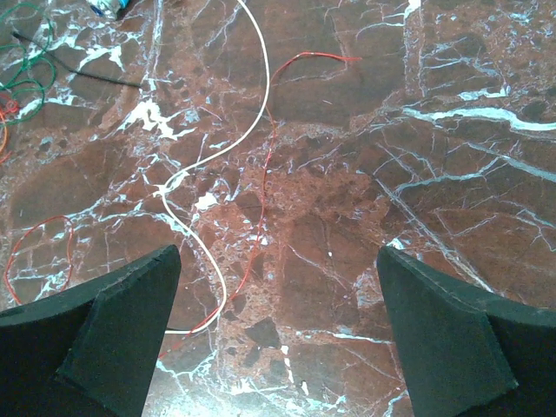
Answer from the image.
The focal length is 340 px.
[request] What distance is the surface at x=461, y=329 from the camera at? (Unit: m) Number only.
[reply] 0.08
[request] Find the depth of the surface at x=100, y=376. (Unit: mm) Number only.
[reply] 83
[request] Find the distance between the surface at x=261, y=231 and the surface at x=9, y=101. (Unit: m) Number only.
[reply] 0.39
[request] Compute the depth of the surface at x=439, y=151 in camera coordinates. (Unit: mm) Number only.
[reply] 271
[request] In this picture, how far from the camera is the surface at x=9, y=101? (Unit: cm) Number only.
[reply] 43
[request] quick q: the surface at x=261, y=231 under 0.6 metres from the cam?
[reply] yes
